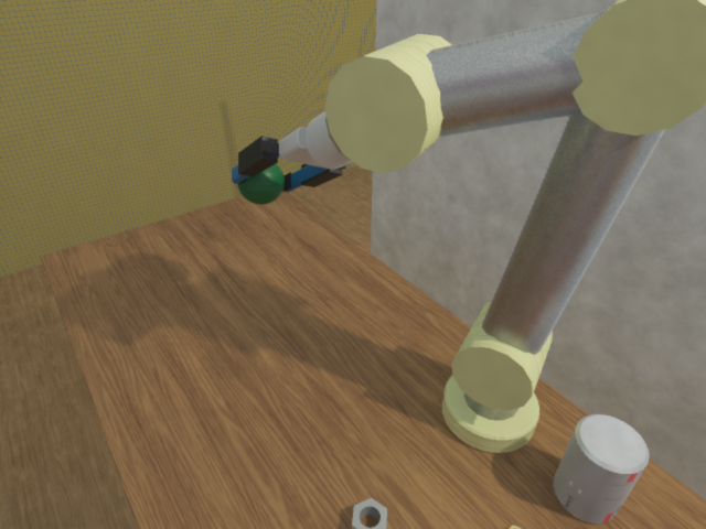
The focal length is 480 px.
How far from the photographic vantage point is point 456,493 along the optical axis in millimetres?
592

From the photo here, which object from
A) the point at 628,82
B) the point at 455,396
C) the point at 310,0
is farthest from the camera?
the point at 310,0

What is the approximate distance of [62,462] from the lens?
140.1 centimetres

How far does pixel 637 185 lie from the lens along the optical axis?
845 millimetres

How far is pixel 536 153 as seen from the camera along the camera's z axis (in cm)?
98.7

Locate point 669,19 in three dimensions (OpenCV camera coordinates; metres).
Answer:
(0.213, -0.165, 0.326)

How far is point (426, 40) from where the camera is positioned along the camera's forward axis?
0.43 metres

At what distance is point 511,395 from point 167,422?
18.23 inches

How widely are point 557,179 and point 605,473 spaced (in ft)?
1.03

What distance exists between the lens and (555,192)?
1.467 feet

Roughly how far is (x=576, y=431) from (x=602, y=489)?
0.06 metres

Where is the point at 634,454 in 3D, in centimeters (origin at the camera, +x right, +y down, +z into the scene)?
(29.8, 20.1, 51.2)

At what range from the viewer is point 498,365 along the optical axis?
56.0 centimetres

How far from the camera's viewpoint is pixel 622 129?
373mm

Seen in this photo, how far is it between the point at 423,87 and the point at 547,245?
202 mm

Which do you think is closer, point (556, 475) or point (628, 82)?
point (628, 82)

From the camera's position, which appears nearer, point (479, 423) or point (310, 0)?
point (479, 423)

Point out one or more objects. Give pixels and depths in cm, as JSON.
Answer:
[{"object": "ball", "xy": [264, 186], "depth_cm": 65.5}, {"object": "can", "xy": [599, 467], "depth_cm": 50.7}, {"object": "nut", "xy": [370, 510], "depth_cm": 56.4}]
